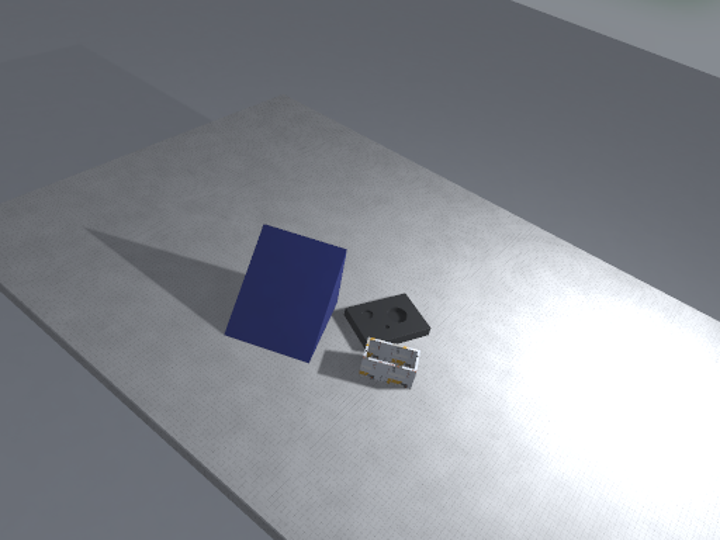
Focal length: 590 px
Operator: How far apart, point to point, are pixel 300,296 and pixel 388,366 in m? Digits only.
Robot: 0.20
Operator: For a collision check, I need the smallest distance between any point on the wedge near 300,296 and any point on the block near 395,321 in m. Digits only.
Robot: 0.02
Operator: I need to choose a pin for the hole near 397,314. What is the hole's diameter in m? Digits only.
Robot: 0.04
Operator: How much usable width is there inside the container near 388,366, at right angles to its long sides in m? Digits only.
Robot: 0.04
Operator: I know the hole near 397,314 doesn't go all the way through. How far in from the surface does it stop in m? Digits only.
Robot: 0.01
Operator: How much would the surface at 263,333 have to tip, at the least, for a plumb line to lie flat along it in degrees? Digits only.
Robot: 50
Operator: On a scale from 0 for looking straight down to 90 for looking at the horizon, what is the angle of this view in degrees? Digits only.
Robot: 49
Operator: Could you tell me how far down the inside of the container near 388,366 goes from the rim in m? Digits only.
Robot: 0.04
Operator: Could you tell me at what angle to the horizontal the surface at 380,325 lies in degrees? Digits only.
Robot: 2
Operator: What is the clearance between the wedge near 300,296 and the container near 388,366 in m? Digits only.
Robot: 0.08
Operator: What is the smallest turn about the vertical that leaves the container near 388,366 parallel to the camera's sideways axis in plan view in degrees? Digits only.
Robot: 12
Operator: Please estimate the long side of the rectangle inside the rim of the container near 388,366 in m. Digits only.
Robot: 0.08
